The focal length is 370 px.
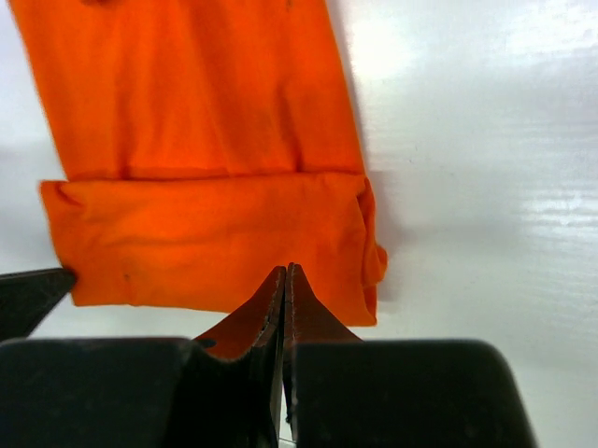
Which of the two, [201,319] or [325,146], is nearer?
[325,146]

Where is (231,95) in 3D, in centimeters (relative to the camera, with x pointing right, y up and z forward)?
(-3.5, 6.7, 18.7)

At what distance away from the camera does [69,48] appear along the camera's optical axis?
22.1 cm

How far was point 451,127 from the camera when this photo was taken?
163 millimetres

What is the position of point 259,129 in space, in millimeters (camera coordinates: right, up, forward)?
(-21, 50, 190)

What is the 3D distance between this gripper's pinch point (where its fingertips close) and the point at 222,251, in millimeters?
76

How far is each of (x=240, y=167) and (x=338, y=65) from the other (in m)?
0.072

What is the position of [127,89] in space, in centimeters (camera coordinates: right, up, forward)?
(-10.1, 8.0, 21.2)

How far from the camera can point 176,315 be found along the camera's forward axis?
0.271m

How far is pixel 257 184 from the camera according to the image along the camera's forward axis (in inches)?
7.66

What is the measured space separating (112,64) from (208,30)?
72mm

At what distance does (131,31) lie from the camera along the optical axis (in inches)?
7.76

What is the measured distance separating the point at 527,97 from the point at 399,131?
0.052 m

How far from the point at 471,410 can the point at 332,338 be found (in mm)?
49

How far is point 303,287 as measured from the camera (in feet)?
0.378

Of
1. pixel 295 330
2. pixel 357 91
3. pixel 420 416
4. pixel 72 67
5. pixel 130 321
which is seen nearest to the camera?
pixel 420 416

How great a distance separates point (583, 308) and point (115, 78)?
0.273 m

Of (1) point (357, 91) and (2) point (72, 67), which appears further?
(2) point (72, 67)

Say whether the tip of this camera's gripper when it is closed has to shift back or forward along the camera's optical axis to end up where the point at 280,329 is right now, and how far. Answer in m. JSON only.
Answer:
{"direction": "back", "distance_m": 0.057}

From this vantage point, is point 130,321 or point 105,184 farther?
point 130,321

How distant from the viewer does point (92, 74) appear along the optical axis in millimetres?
220

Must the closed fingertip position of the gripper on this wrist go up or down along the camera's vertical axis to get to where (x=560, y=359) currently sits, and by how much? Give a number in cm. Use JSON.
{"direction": "down", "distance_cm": 4.7}

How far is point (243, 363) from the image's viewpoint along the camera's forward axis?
46 mm

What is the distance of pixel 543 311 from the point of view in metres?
0.176

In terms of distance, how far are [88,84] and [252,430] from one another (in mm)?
235

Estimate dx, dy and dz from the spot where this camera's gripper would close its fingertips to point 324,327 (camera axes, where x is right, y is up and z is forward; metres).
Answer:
(0.011, -0.004, -0.064)

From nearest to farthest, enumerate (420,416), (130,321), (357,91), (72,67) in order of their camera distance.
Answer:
(420,416), (357,91), (72,67), (130,321)
